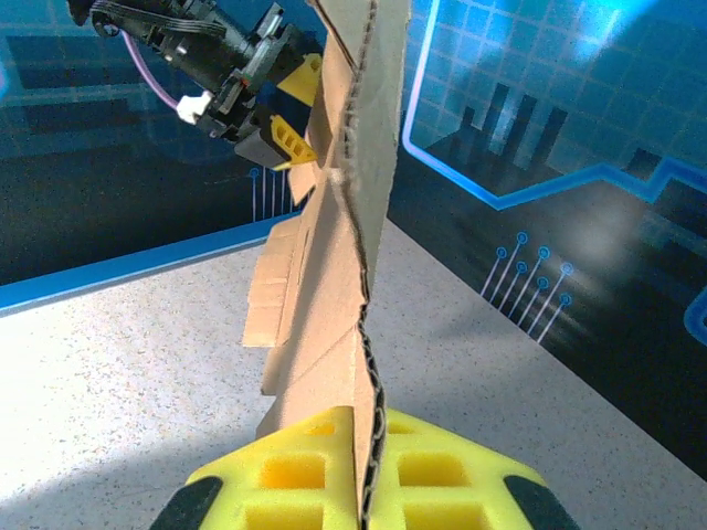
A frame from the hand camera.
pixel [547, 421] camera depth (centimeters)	51.9
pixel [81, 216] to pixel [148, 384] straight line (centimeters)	27.0
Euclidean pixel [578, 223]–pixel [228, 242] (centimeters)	51.7
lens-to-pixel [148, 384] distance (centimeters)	48.2
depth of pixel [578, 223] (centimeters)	52.7
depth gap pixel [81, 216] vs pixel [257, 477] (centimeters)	52.3
